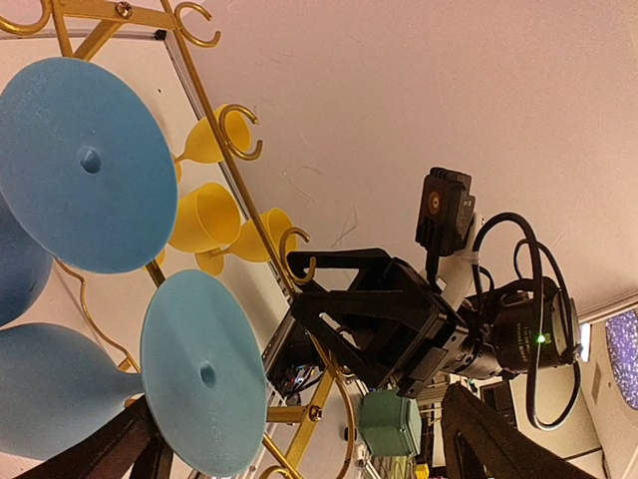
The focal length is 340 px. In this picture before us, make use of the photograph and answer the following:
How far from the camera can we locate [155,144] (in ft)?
0.337

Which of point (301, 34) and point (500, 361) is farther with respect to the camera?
point (301, 34)

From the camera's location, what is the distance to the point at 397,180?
27.09 inches

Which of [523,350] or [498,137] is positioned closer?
[523,350]

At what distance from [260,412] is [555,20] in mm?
773

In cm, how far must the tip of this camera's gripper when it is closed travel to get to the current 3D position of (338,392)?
86.8

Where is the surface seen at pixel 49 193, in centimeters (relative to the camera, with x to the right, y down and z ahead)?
(-6.2, -1.0, 6.5)

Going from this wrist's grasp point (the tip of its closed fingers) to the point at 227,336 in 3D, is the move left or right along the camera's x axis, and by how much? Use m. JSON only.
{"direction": "left", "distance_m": 0.027}

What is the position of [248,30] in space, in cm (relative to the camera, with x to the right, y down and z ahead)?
(-12.9, -43.3, 62.9)

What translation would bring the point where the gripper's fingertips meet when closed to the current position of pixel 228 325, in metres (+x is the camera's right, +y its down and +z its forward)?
(-0.027, -0.022, 0.016)

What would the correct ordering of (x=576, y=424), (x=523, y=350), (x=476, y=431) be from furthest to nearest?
(x=576, y=424), (x=523, y=350), (x=476, y=431)

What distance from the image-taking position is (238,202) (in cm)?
74.8

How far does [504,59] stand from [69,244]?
2.341 ft

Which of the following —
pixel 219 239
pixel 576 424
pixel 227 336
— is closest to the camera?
pixel 227 336

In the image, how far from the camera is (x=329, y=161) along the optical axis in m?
0.710

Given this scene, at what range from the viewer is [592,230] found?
596 millimetres

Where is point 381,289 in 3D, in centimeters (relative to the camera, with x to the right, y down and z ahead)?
(5.4, 4.3, 25.1)

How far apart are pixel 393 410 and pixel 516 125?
0.821 metres

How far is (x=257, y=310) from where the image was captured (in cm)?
69.5

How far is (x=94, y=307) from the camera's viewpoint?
1.227 feet

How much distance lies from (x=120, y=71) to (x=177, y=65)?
0.185 meters

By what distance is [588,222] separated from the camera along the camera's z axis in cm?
59.3

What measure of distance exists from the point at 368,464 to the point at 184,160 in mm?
962

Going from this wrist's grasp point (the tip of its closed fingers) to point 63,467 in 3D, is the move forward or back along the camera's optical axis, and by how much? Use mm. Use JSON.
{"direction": "back", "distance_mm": 47}

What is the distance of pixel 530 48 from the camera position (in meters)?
0.494

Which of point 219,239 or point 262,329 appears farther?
point 262,329
